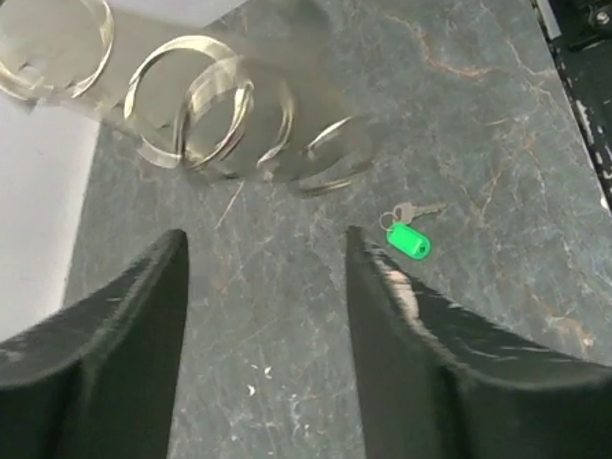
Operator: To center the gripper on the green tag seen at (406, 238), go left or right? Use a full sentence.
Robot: With the gripper as reference, the green tag seen at (406, 238) sits to the right.
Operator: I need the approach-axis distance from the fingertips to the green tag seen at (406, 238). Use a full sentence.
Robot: The fingertips would come level with the green tag seen at (406, 238) after a forward move of 0.217 metres.
